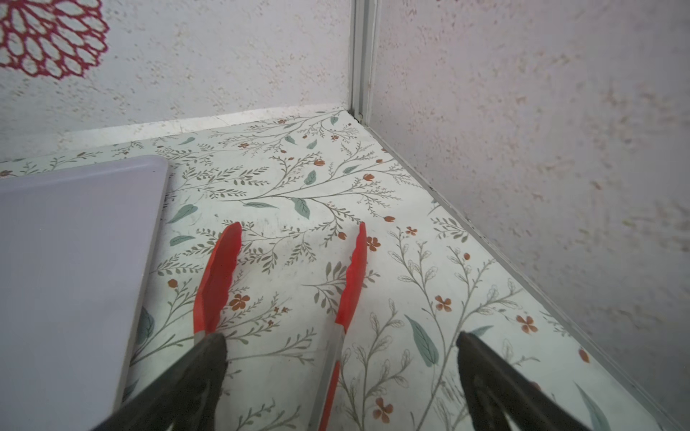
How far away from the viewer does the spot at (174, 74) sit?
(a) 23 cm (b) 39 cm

b

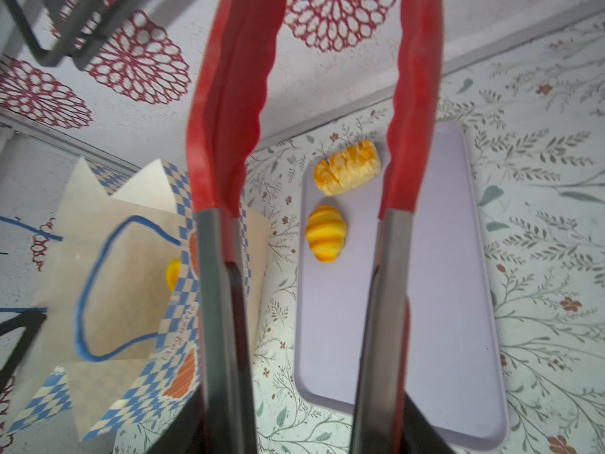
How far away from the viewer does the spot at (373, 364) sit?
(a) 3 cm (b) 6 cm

b

